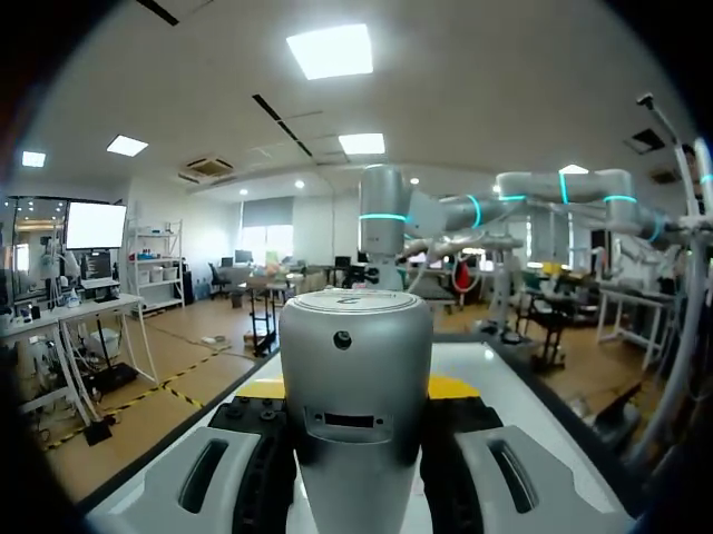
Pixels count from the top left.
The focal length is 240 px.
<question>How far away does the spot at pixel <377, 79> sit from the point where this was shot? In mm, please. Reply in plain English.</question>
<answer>The estimated depth of the spot at pixel <377, 79> from the camera is 1595 mm.</answer>
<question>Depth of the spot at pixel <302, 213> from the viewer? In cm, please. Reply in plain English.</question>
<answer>The spot at pixel <302, 213> appears at a camera distance of 507.3 cm.</answer>
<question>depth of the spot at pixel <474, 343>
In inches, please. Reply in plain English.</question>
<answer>The depth of the spot at pixel <474, 343> is 26.1 in.</answer>
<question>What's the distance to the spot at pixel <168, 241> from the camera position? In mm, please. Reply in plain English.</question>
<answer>The camera is separated from the spot at pixel <168, 241> by 3649 mm.</answer>
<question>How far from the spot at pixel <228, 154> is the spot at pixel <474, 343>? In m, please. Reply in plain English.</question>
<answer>The Euclidean distance from the spot at pixel <474, 343> to the spot at pixel <228, 154> measures 3.894 m.</answer>
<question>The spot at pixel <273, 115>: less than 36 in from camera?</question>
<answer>No</answer>
